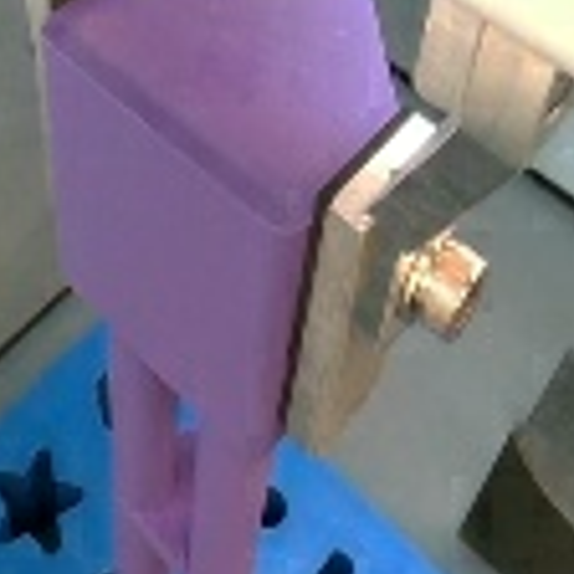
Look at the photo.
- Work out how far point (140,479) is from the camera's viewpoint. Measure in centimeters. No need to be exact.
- about 19 centimeters
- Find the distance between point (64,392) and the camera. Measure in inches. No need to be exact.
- about 16 inches
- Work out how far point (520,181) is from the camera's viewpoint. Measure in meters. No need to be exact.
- about 0.62 meters
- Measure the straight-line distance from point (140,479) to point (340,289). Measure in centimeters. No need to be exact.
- about 9 centimeters
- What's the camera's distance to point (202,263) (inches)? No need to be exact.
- about 5 inches
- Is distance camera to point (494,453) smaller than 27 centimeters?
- no
